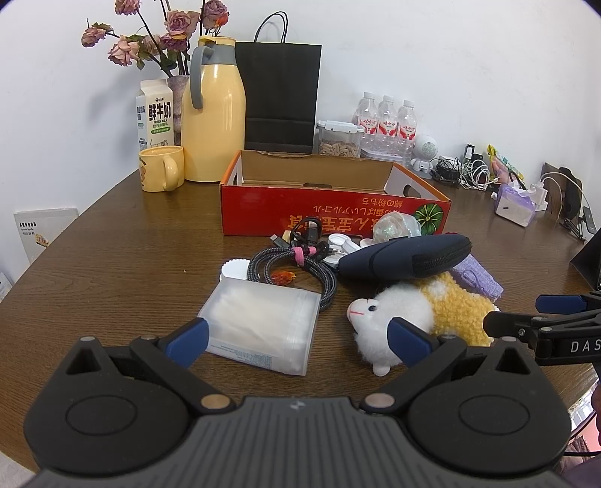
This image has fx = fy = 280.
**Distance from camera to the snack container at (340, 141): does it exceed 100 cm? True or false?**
false

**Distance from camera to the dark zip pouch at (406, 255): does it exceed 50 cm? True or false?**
false

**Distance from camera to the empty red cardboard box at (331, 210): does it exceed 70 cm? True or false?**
false

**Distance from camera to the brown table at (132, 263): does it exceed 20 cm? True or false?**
true

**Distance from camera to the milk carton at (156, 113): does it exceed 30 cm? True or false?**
true

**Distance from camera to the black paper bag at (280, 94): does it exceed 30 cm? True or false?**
true

